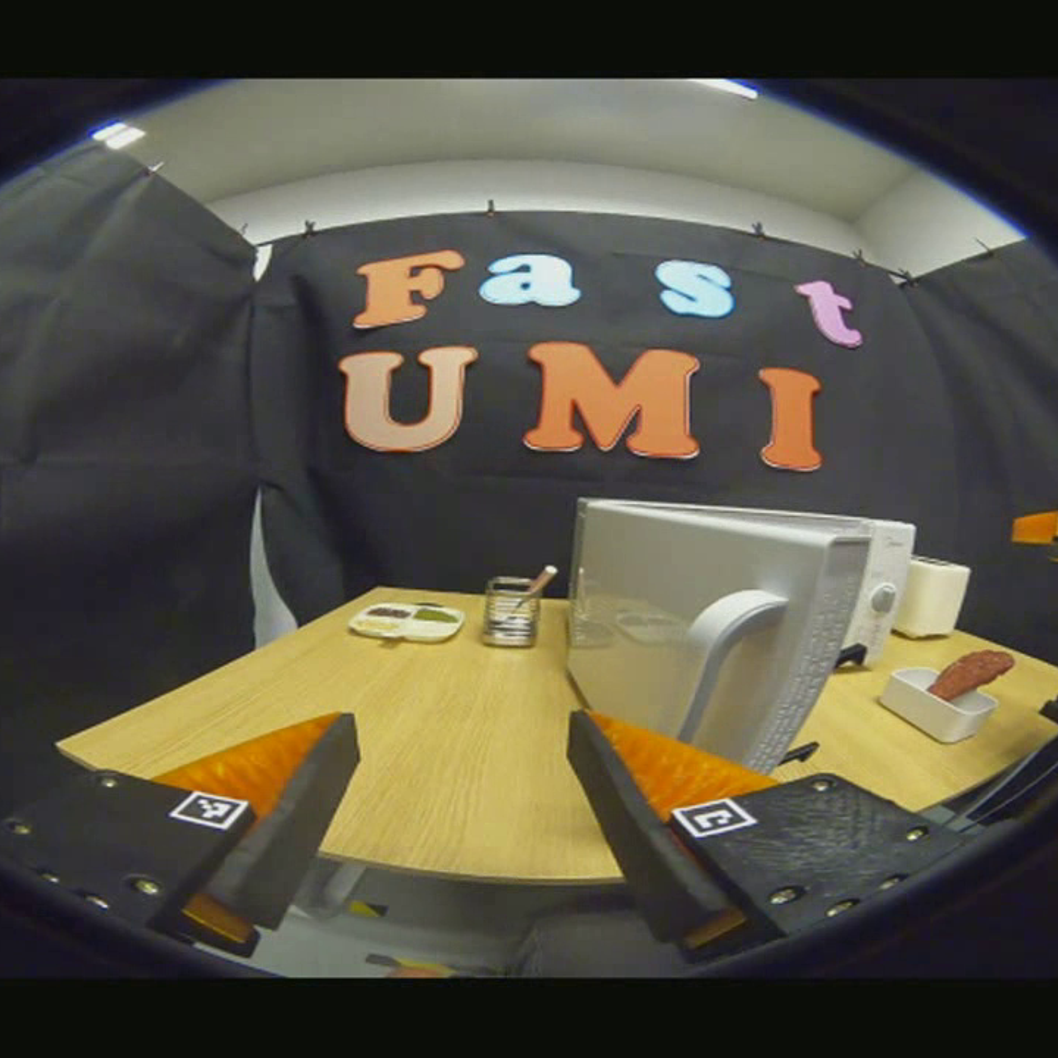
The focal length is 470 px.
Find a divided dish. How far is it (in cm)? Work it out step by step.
Location: (406, 620)
Edges: (348, 623), (463, 623)
Size in the image = 463 - 348 = 115 px
Real size ~ 18.3 cm
Depth = focal length * real size / size in the image = 470 * 18.3 / 115 = 74.8 cm
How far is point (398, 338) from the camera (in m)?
1.061
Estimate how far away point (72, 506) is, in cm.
63.3
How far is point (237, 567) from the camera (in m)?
1.119
